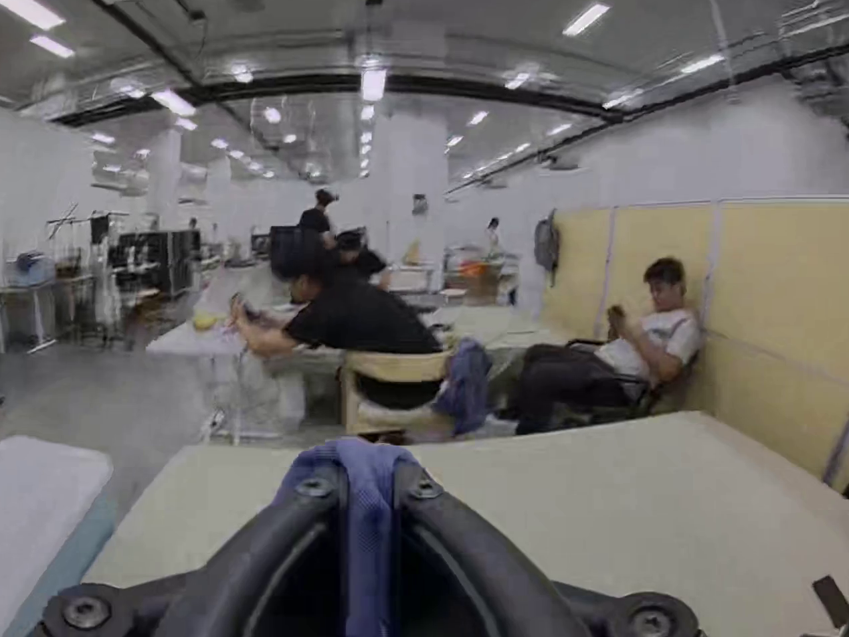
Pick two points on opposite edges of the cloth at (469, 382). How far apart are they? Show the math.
Physical span ≈ 34.4 cm
Opposite edges: (453, 428), (482, 346)
Span in pixels = √((482 − 453)² + (428 − 346)²) = 87 px
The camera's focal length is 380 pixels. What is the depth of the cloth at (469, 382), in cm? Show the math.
Distance = focal length × physical span ÷ span in pixels = 380 × 34.4 ÷ 87 = 150.3 cm
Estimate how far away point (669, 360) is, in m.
1.383
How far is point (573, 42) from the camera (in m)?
5.935
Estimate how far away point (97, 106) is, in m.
5.320
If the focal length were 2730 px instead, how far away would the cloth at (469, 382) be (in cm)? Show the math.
Distance = focal length × physical span ÷ span in pixels = 2730 × 34.4 ÷ 87 = 1079.4 cm
